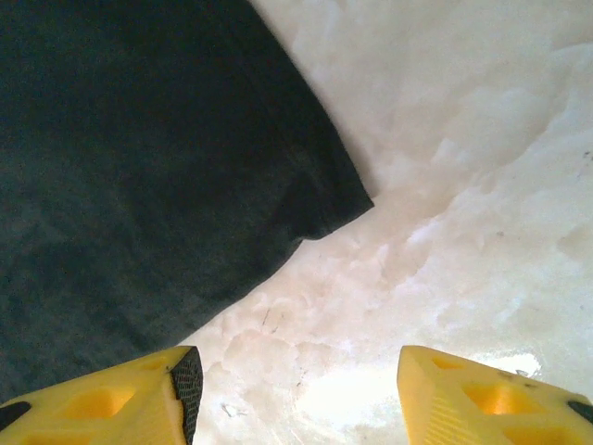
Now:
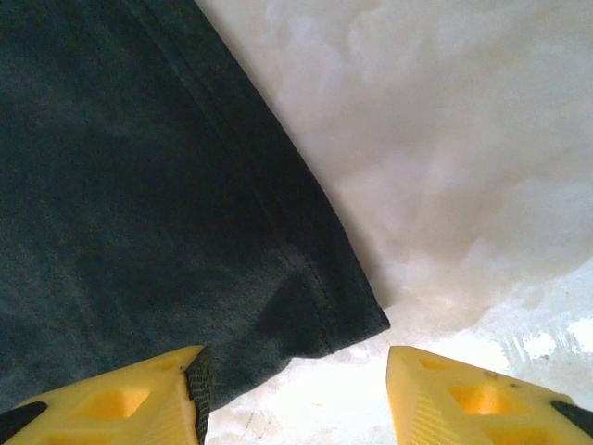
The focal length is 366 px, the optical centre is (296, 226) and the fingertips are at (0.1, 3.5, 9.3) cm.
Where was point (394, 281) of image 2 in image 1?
[381, 179]
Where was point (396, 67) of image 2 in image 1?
[380, 11]
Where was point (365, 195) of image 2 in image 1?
[358, 111]
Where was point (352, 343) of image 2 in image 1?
[345, 221]
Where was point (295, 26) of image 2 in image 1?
out of view
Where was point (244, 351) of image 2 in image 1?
[260, 245]
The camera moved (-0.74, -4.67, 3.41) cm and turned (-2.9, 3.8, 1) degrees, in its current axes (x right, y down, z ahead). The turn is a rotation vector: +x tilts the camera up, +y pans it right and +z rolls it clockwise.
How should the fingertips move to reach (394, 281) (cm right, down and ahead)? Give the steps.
In image 1: (381, 179)
Lens distortion: small
With the camera's turn undone = (381, 179) rotated by (2.9, -3.8, -1) degrees = (355, 160)
Disparity in y = 160 - 281 = -121 px
Pixels from centre = 160 - 226 = -66 px
Depth = (focal length * move down - pixels from centre * move ahead) / disparity = (366 * (-4.67) - (-66) * 3.41) / (-121) = (-1709.22 - (-225.06)) / (-121) = -1484.16 / (-121) = 12.3 cm
Right of the camera = (x - centre x) * depth / focal length = (394 - 296) * 12.3 / 366 = 3.3 cm
Down from the camera = (y - centre y) * depth / focal length = (281 - 226) * 12.3 / 366 = 1.8 cm
Offset = (right, down, depth) - fingertips = (3.3, 1.8, 12.3) - (0.1, 3.5, 9.3) = (3.2, -1.7, 3.0) cm
Between the fingers? no
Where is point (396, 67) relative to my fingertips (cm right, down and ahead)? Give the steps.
In image 1: (380, 11)
Lens distortion: small
With the camera's turn undone = (380, 11) rotated by (2.9, -3.8, -1) degrees = (353, -13)
Disparity in y = -13 - 67 = -80 px
Pixels from centre = -13 - 226 = -239 px
Depth = (focal length * move down - pixels from centre * move ahead) / disparity = (366 * (-4.67) - (-239) * 3.41) / (-80) = (-1709.22 - (-814.99)) / (-80) = -894.23 / (-80) = 11.2 cm
Right of the camera = (x - centre x) * depth / focal length = (396 - 296) * 11.2 / 366 = 3.1 cm
Down from the camera = (y - centre y) * depth / focal length = (67 - 226) * 11.2 / 366 = -4.9 cm
Offset = (right, down, depth) - fingertips = (3.1, -4.9, 11.2) - (0.1, 3.5, 9.3) = (3.0, -8.4, 1.9) cm
Between the fingers? no
